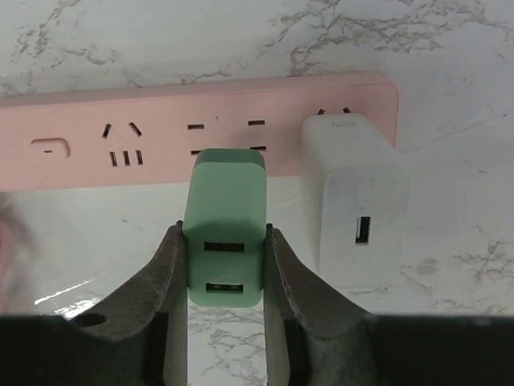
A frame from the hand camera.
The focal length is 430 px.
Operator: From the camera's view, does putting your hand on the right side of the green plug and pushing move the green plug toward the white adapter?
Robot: No.
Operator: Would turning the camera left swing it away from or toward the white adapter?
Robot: Away from.
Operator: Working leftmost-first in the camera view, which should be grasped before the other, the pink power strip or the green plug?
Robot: The pink power strip.
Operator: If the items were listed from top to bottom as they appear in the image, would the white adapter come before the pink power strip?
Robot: No.
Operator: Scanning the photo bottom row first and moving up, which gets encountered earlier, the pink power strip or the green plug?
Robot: The green plug.
